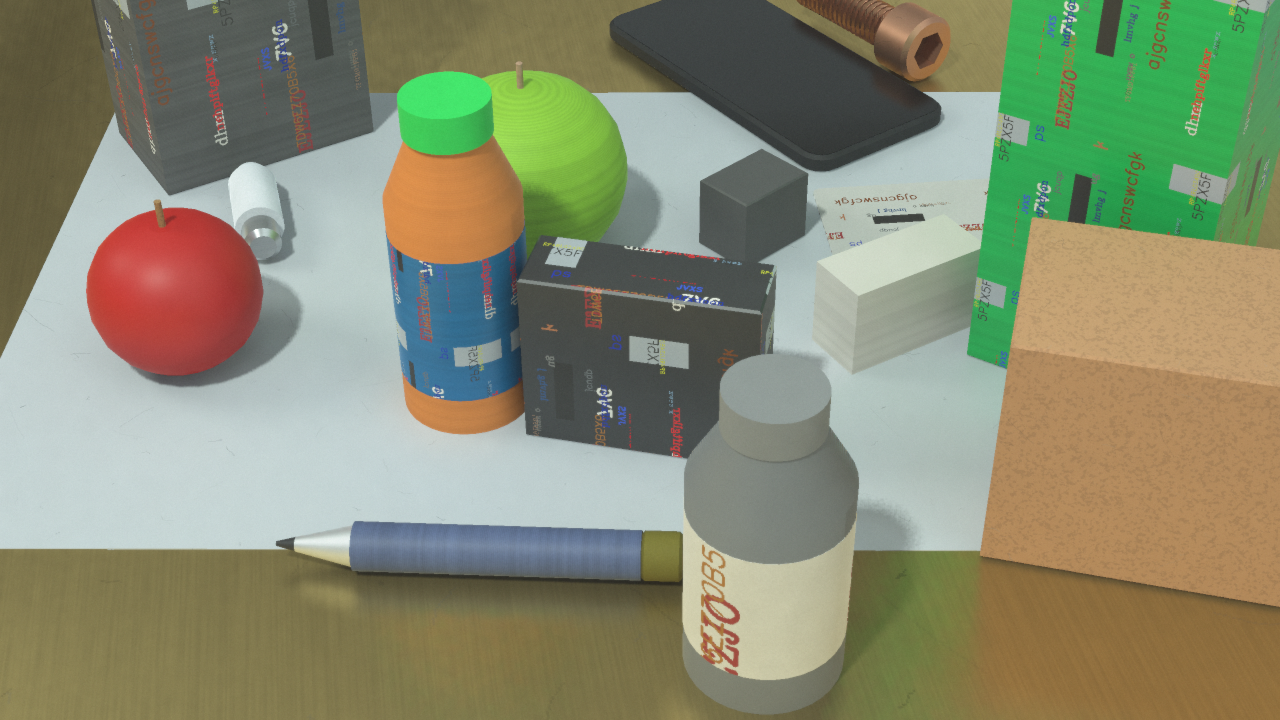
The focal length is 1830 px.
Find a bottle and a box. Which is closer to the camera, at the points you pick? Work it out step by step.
Bottle: at (768, 541), depth: about 49.2 cm
Box: at (635, 341), depth: about 59.7 cm
Depths: 49.2 < 59.7
Answer: bottle
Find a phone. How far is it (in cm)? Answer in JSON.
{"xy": [778, 78], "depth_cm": 81.2}
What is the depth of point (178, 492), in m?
0.613
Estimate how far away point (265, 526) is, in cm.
59.9
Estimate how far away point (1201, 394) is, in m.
0.525
